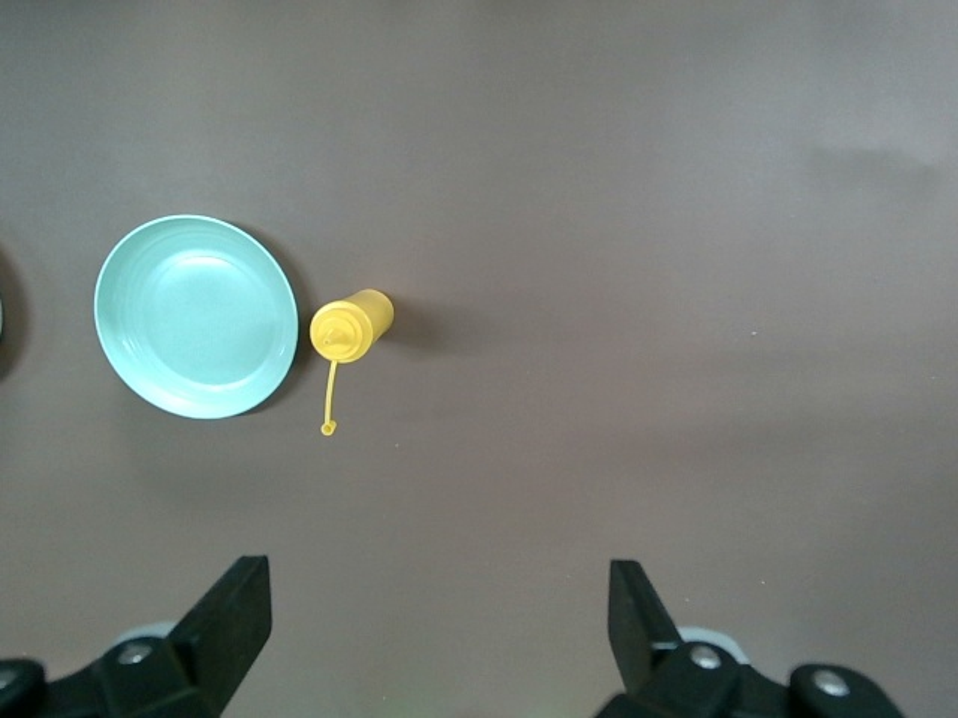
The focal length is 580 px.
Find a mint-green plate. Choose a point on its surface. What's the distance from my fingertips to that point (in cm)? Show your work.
Where the fingertips would meet: at (444, 572), depth ≈ 16.4 cm
Mint-green plate: at (195, 305), depth ≈ 57.6 cm
Ahead = object depth - fingertip depth = 57.6 - 16.4 = 41.2 cm
Right of the fingertips ≈ -27.6 cm
Down from the fingertips ≈ -11.5 cm
Distance = sqrt(ahead^2 + right^2 + down^2) = sqrt(41.2^2 + (-27.6)^2 + (-11.5)^2) = 50.9 cm
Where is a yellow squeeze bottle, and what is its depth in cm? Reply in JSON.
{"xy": [348, 325], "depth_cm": 43.0}
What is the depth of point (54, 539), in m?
0.64
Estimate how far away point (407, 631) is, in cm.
65.6
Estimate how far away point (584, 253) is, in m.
0.56
